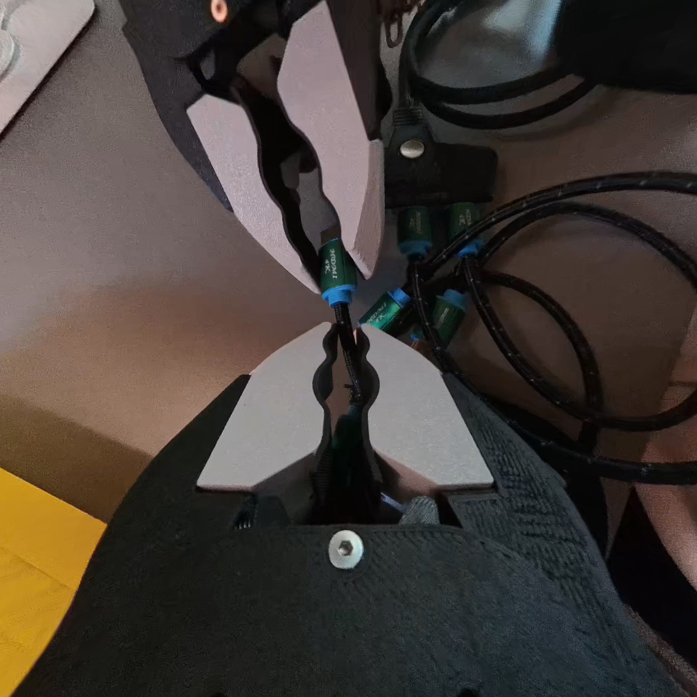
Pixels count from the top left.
**For this image, determine the depth of the grey bench at [113, 264]. Answer in centimeters. A rough figure will do. Return JSON.**
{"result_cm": 22}

**how far away is the spot at pixel [74, 423] from the camera in this shot
Answer in centimeters. A rough figure will do. Return JSON.**
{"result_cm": 19}

**If I'm looking through this camera, how far away is the black switch at [437, 170] (centimeters)? A rough figure will do. Return JSON.**
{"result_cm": 17}

**Camera distance of the spot at pixel [33, 294] (centimeters)? A rough figure will do. Return JSON.**
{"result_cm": 22}

**The spot at pixel [118, 354] vs the spot at pixel [498, 498]: is the first one nearer the camera? Return JSON.**
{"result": false}

**Along the viewing direction, how far away is the spot at pixel [679, 61] (centimeters)? A rough figure will do. Return JSON.**
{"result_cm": 18}

**What's the camera's distance to the spot at pixel [158, 440] (centimeters)? A rough figure will do. Return JSON.**
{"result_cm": 18}

**Quick one: depth of the spot at pixel [649, 329] (centimeters)? A rough figure will do. Return JSON.**
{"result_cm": 16}

